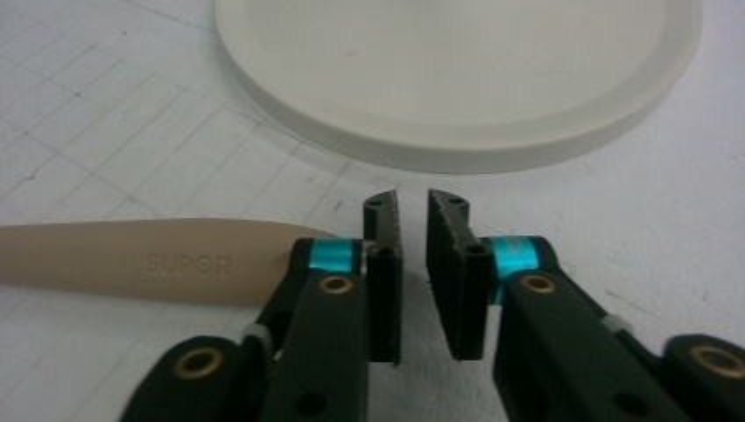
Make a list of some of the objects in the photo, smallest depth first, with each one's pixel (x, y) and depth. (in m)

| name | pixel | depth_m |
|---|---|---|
| beige spatula | [187, 261] | 0.099 |
| white round plate | [415, 85] | 0.135 |

